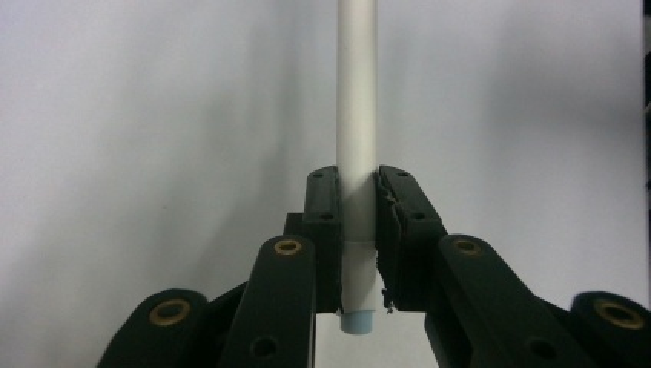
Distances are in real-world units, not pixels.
From point (138,281) to point (135,246) it is 1.6 cm.
The straight-line distance between point (223,272) and point (598,203) is 21.9 cm.
In camera coordinates, point (135,246) has a depth of 14.7 cm.
The camera depth at point (138,281) is 14.3 cm.
Of point (567,88) and point (223,272), the more distant from the viewpoint is point (567,88).
By my estimate, point (598,203) is 20.0 cm from the camera.
